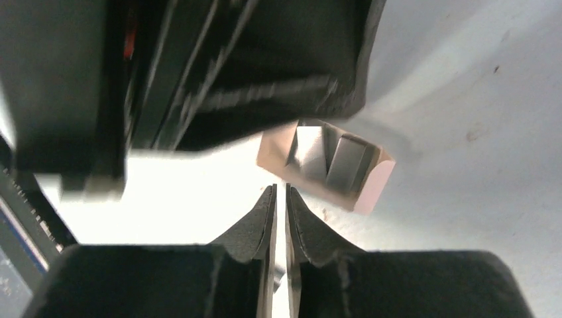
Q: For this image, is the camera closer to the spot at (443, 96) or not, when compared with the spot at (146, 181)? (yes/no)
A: Yes.
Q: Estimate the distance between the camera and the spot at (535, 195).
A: 11.2 centimeters.
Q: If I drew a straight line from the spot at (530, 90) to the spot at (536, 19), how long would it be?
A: 2.4 centimeters.
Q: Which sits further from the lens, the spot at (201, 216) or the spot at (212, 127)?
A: The spot at (201, 216).
